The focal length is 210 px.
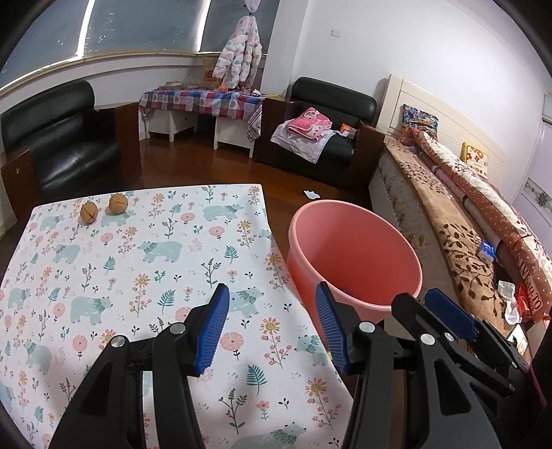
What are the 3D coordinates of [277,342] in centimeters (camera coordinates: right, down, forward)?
(0.4, 11.2, 20.1)

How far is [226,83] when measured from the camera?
148.4 centimetres

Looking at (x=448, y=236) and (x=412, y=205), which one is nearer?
(x=448, y=236)

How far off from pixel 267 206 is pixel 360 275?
0.890 m

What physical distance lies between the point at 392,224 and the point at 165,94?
2.068 m

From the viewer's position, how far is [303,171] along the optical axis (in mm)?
1555

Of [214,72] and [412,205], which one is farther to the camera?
[214,72]

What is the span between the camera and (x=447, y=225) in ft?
1.592

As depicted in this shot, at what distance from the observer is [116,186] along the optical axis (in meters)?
1.003

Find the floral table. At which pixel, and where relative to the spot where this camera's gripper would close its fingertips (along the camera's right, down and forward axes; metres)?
(137, 276), offset (-0.170, 0.018, 0.093)

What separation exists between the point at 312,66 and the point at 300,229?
2.090 m

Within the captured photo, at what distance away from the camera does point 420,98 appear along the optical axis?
131.9 centimetres

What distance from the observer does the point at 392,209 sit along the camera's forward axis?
93.0 centimetres

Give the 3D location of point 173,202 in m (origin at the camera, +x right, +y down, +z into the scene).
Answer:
(-0.173, -0.054, 0.333)

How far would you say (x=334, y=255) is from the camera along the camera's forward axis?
42.6cm

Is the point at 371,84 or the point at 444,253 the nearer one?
the point at 444,253

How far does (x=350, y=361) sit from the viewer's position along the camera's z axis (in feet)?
0.207

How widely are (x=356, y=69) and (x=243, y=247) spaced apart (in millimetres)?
2154
